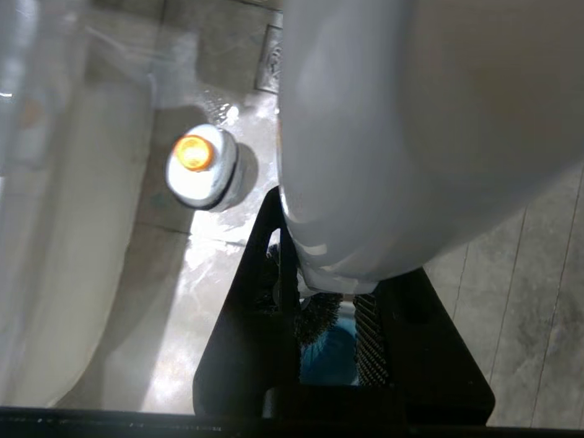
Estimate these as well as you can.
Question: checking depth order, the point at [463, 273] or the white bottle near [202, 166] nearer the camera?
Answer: the white bottle near [202, 166]

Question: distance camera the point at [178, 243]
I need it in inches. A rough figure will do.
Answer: 23 inches

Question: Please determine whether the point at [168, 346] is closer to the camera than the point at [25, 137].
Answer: no

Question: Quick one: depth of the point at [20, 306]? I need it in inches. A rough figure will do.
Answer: 9 inches

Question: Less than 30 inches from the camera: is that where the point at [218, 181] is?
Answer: yes

